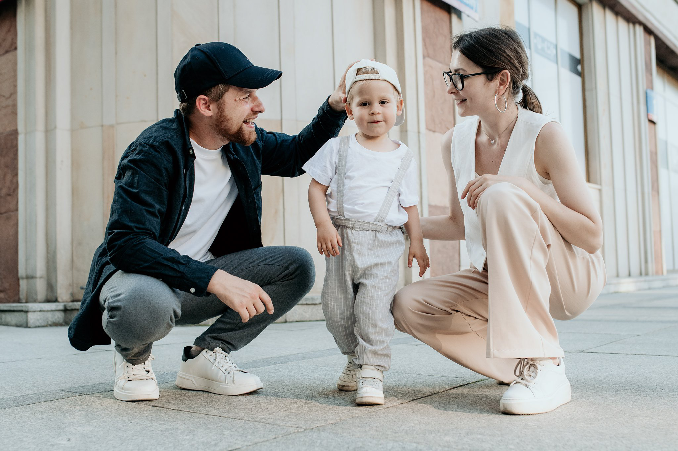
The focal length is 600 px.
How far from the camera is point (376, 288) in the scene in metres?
2.34

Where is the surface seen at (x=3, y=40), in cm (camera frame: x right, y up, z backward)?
(-351, 194, -631)

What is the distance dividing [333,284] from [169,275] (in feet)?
2.11

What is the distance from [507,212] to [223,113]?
1.21 m

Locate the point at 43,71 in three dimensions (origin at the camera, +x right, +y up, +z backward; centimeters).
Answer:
(-292, 152, -595)

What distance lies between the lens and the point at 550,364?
2.07 meters

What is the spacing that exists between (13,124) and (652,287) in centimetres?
1068

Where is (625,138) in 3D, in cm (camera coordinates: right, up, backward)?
(544, 165, -1145)

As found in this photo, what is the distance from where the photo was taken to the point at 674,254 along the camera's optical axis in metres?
15.2

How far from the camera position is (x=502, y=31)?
97.0 inches

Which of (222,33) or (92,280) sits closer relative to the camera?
(92,280)

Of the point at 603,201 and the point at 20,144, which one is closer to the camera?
the point at 20,144

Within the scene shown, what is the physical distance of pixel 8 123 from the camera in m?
6.19

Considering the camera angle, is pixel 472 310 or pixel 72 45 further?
pixel 72 45

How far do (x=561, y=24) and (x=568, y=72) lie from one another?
84 cm

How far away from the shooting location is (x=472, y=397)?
2252 millimetres

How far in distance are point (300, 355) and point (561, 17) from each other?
30.2 ft

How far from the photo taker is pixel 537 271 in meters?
2.07

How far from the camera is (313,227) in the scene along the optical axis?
586 cm

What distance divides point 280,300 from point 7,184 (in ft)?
15.7

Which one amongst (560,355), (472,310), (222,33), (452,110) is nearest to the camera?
(560,355)

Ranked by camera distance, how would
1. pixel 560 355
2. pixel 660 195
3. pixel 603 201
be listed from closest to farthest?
pixel 560 355 → pixel 603 201 → pixel 660 195

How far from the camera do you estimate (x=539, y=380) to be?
201 cm
